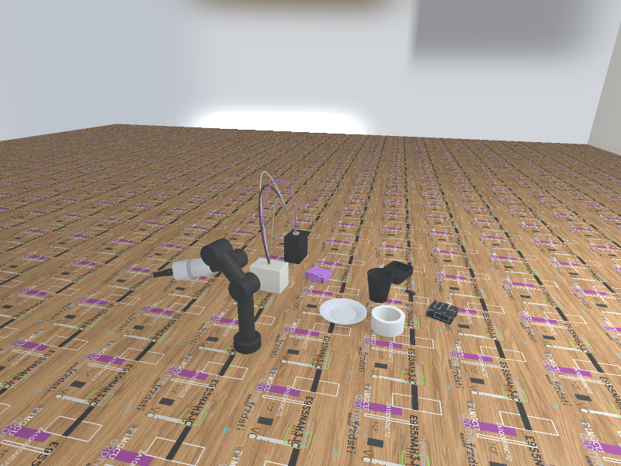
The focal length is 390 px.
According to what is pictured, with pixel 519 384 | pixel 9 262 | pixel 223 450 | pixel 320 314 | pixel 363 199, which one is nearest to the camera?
pixel 223 450

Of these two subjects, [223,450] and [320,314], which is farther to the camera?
[320,314]

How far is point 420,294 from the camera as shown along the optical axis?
1.407 meters

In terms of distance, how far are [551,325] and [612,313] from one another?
262 mm

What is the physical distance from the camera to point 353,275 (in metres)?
1.540

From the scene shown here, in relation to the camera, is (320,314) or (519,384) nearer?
(519,384)

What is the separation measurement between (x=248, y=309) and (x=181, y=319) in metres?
0.315

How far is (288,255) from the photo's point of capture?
1624mm

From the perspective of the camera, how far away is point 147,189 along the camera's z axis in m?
2.680

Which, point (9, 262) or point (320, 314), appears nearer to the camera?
point (320, 314)

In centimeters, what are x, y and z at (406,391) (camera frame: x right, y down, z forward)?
(23.9, 39.6, 96.6)

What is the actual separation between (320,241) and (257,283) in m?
0.829

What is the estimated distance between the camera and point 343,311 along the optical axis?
129.3 centimetres

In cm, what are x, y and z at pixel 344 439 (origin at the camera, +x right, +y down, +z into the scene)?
(7.3, 44.4, 83.6)

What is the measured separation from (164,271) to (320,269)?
59.9 cm

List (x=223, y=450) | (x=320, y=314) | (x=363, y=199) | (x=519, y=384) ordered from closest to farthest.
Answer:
(x=223, y=450) → (x=519, y=384) → (x=320, y=314) → (x=363, y=199)

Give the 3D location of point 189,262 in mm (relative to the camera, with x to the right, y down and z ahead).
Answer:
(-369, 88, 1178)

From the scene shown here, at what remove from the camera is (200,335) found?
1166 millimetres

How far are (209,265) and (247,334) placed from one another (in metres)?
0.220

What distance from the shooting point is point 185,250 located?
173.7 centimetres

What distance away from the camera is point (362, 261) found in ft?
5.447

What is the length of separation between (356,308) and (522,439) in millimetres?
582

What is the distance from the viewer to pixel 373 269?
1381 millimetres
